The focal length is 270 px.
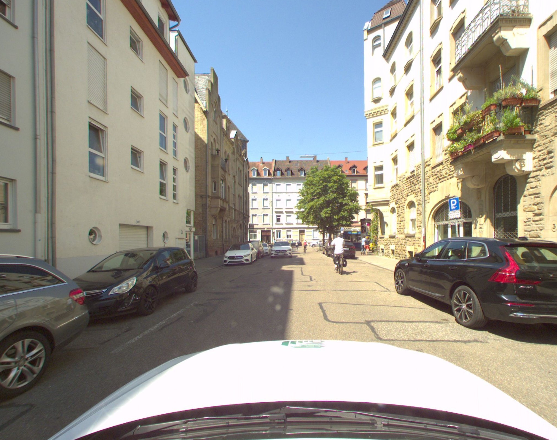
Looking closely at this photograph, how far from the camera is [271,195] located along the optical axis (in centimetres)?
6156

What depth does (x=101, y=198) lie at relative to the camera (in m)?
11.3

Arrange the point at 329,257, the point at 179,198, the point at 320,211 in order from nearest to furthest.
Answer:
the point at 179,198, the point at 329,257, the point at 320,211

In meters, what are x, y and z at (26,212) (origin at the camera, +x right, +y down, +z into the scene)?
(-7.17, -0.17, 8.26)

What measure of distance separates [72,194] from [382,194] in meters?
18.8

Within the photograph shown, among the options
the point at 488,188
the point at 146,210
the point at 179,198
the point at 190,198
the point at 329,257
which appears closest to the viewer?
the point at 488,188

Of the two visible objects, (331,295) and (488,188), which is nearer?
(331,295)

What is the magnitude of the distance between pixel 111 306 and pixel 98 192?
24.3 feet

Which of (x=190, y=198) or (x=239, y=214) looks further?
(x=239, y=214)

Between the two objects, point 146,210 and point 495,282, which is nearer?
point 495,282

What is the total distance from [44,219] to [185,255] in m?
4.45

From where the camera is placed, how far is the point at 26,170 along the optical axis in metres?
8.37

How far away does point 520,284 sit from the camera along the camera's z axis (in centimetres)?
362

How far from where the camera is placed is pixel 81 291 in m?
3.89

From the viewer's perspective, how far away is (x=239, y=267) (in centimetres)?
1555

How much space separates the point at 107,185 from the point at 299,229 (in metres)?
50.4

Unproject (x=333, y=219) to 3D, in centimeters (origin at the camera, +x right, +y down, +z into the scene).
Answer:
(681, -1, 3192)

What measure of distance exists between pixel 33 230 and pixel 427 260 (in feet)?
35.9

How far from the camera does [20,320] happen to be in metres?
2.98

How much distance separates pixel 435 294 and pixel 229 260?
43.6ft

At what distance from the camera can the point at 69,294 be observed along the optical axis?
3.67m

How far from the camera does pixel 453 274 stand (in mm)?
4783

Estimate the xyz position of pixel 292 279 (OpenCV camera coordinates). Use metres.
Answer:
(0.57, 2.26, 9.99)
